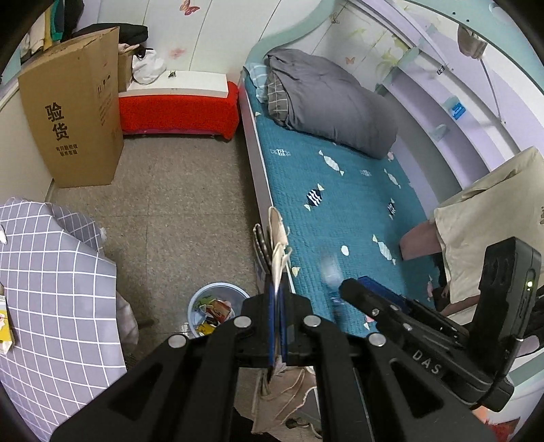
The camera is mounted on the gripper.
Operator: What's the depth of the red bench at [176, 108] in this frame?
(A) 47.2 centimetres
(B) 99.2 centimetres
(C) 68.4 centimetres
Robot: B
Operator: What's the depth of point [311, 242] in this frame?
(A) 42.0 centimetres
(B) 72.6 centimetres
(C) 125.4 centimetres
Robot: B
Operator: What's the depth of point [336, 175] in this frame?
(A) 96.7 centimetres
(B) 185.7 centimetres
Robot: A
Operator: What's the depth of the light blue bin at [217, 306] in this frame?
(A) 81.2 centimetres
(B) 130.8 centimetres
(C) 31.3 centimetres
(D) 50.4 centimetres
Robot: A
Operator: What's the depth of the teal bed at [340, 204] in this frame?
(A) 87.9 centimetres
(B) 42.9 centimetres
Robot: A
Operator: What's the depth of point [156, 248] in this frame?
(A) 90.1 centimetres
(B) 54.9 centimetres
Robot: A
